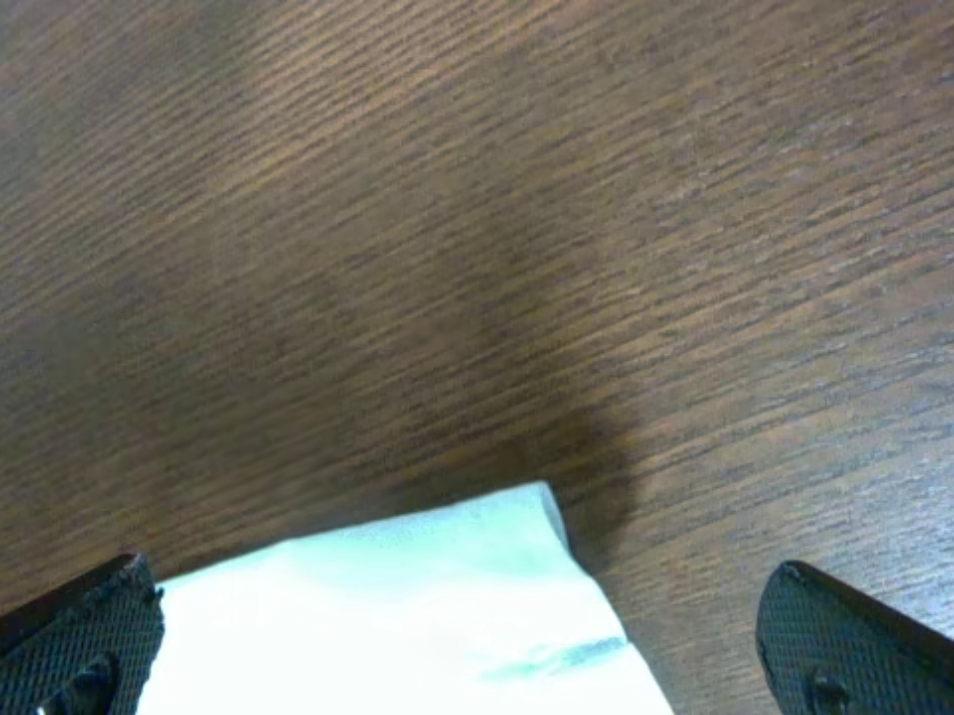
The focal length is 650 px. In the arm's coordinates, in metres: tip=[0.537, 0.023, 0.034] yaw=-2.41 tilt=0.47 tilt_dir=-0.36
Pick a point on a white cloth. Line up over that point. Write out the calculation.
White cloth: at (432, 612)
Spot straight below the gripper: (504, 520)
Offset right in the picture ~ -0.016 m
Offset up in the picture ~ -0.022 m
Picture right, in the arm's axes = (cos(yaw), sin(yaw)) = (cos(-2.41), sin(-2.41)) = (-0.744, -0.668)
Picture up, in the arm's axes = (-sin(yaw), cos(yaw)) = (0.668, -0.744)
Move = offset right * picture right + offset up * picture up = -0.016 * (-0.744, -0.668) + (-0.022) * (0.668, -0.744) = (-0.003, 0.027) m
Target = tip + move = (0.537, 0.023) + (-0.003, 0.027) = (0.534, 0.050) m
Distance to move = sqrt((-0.003)**2 + 0.027**2) = 0.027 m
Lined up already (within 0.02 m)? 0.027 >= 0.02, so no
